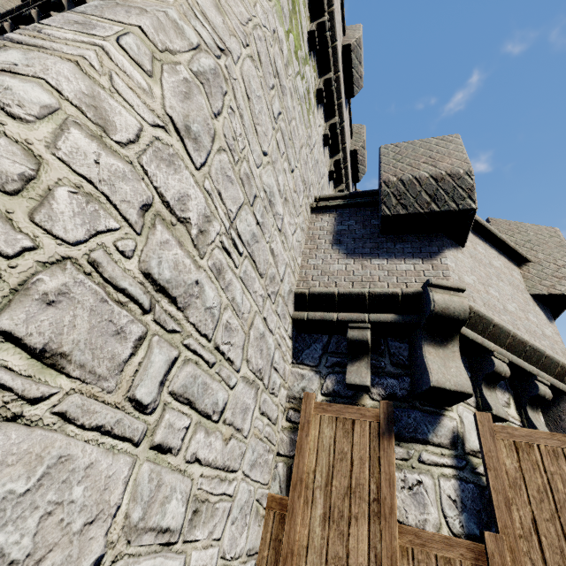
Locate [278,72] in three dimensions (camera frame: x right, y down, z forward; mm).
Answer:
(-66, -2869, 3865)

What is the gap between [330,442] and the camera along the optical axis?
11.7 feet

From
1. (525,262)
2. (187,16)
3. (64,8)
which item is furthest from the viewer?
(64,8)

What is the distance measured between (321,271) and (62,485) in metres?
3.99

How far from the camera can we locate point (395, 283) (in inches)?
168

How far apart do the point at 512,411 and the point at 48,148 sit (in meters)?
5.95

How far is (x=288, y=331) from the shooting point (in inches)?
166

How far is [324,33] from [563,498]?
8.19 m

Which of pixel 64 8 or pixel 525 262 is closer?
pixel 525 262

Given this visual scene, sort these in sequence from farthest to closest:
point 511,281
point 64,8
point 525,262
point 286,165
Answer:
point 64,8 → point 525,262 → point 511,281 → point 286,165

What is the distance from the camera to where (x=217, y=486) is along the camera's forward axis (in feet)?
7.64

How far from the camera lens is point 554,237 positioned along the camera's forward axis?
6.00m

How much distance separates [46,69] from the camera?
1.34m

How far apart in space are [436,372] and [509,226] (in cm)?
513

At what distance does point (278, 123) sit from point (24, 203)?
3.44m

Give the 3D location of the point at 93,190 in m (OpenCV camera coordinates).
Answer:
(-0.90, -0.44, 1.34)

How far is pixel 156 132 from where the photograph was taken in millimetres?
1715

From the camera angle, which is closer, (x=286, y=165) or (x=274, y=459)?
(x=274, y=459)

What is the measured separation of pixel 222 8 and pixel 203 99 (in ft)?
4.21

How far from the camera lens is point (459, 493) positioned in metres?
3.11

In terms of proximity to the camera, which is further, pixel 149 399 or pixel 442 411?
pixel 442 411

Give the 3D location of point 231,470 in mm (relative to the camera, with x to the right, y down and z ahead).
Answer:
(-465, 1681, 2543)

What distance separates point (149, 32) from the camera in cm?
187
